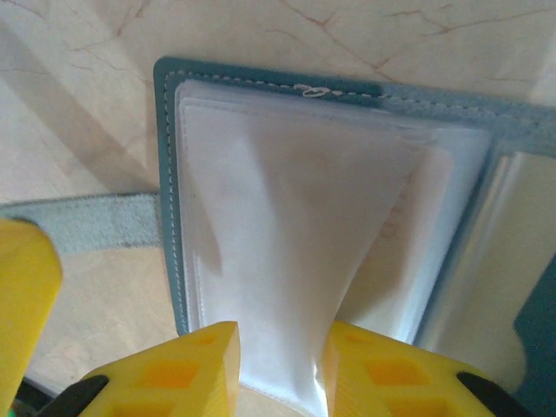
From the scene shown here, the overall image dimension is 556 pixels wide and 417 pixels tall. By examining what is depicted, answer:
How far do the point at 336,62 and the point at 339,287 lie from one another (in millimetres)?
53

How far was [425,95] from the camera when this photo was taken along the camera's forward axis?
7.0 cm

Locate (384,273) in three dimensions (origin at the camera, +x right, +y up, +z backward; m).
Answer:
(0.026, -0.015, -0.081)

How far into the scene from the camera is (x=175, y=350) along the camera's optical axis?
73 mm

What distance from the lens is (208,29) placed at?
8.2 cm

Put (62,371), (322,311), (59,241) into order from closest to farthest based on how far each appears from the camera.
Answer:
1. (322,311)
2. (59,241)
3. (62,371)

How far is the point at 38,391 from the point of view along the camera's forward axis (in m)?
0.24

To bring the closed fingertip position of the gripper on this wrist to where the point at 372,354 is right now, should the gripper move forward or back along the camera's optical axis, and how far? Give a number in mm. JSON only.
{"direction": "back", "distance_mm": 23}

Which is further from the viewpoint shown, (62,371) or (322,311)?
(62,371)

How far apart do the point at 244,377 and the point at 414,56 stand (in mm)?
106

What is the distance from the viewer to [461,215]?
73 mm

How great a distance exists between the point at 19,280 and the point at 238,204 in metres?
0.05

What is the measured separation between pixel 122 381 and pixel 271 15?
8.0 centimetres

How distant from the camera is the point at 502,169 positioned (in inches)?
2.67

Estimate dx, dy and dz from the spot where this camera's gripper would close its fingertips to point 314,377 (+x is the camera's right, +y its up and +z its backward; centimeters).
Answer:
(1.0, -1.5, -0.9)

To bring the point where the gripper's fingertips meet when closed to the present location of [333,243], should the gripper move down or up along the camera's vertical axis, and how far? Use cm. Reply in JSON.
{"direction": "up", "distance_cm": 2.7}

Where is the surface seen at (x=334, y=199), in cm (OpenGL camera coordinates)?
(1.3, 0.2, -7.6)

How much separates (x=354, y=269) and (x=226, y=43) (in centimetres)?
6.3

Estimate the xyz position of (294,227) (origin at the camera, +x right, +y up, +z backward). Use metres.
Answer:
(0.005, -0.004, -0.083)

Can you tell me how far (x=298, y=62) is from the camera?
3.06 inches

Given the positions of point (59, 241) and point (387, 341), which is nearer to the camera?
point (387, 341)

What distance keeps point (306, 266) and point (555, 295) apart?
0.183ft

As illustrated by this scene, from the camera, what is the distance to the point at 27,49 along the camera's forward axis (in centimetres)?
10.6

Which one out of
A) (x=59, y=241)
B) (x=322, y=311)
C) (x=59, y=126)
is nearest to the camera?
(x=322, y=311)

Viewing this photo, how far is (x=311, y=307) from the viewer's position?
91 millimetres

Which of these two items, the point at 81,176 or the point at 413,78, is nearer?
the point at 413,78

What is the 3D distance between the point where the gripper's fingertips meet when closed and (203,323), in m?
0.03
